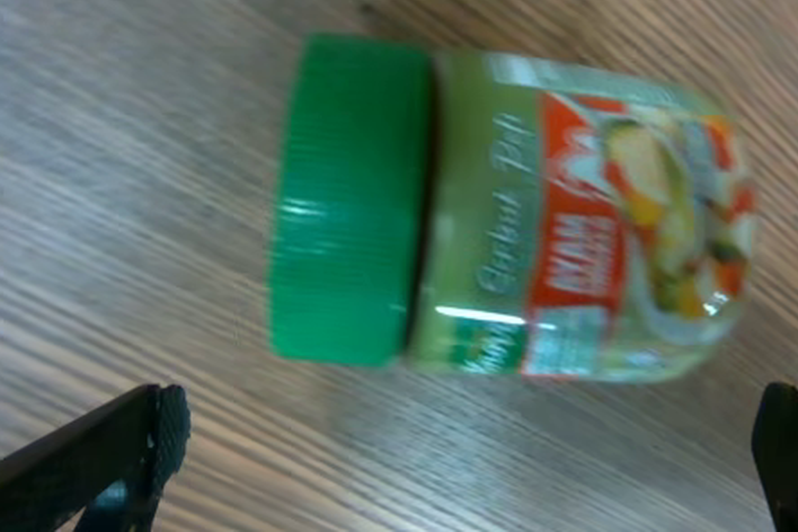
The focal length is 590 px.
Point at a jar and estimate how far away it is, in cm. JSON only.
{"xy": [518, 198], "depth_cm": 9.3}
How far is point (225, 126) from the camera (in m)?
0.147
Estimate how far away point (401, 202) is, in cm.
9.1
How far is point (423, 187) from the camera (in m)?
0.092
